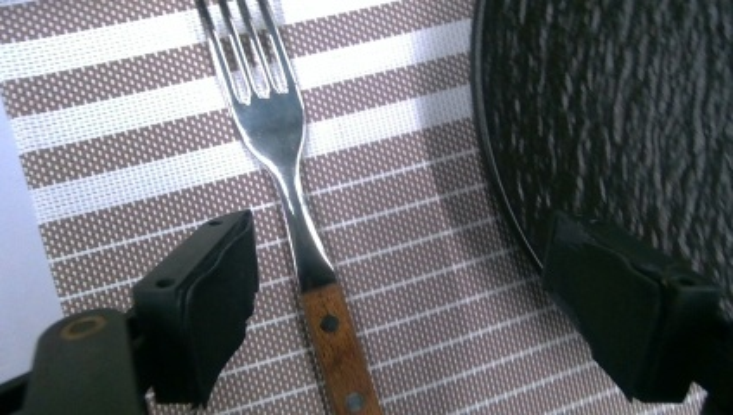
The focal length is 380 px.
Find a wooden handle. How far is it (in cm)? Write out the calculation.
Pixel: (350, 388)
Endpoints: (319, 360), (358, 347)
Apparent size = sqrt((358 - 319)^2 + (360 - 347)^2) = 41 px
Real size: about 1.3 cm
Depth = focal length * real size / apparent size = 380 * 1.3 / 41 = 12.0 cm
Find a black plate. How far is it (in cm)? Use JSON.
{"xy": [602, 76], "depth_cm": 12.7}
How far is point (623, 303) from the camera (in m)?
0.07
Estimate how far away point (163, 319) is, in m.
0.06
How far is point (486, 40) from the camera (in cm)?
11.0
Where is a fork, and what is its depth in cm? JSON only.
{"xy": [265, 108], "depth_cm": 12.4}
